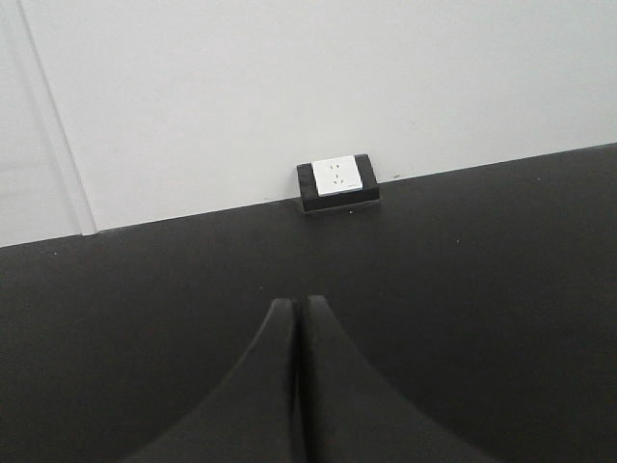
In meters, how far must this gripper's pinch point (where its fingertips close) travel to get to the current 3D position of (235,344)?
0.447

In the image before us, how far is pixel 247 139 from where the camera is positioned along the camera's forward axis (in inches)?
36.01

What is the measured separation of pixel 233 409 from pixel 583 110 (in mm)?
1078

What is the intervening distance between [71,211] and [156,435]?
0.623 m

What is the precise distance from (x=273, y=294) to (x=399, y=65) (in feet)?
1.673

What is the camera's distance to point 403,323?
0.531 metres

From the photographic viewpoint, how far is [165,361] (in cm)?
53.3

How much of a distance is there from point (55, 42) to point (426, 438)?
0.928 metres

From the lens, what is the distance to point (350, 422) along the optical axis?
0.066 m

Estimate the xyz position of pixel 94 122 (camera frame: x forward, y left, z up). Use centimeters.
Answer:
(87.7, 37.6, 15.9)

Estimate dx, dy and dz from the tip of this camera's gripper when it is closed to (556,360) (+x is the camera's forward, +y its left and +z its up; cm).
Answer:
(32.5, -23.9, -11.1)

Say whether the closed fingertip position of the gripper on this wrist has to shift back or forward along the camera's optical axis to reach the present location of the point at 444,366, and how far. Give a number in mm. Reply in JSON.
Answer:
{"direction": "forward", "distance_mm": 339}

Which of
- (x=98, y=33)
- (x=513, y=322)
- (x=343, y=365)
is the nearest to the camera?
(x=343, y=365)

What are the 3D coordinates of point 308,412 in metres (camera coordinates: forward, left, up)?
(0.100, -0.002, -0.043)

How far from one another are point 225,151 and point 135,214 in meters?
0.222

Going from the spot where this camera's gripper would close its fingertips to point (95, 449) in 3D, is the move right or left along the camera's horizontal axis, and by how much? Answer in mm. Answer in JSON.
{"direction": "left", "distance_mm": 185}

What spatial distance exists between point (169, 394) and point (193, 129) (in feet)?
1.772

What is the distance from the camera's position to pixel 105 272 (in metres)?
0.771

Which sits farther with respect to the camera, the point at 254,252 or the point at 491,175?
the point at 491,175

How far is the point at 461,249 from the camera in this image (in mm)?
664

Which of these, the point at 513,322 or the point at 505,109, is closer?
the point at 513,322

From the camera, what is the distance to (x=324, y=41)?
2.818ft

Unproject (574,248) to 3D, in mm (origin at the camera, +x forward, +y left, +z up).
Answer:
(623, -358, -52)

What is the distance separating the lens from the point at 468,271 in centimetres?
61.0

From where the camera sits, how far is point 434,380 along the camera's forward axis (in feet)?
1.460

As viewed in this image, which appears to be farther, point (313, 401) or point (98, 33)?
point (98, 33)

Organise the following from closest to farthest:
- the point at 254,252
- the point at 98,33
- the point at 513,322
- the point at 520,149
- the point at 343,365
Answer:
the point at 343,365, the point at 513,322, the point at 254,252, the point at 98,33, the point at 520,149
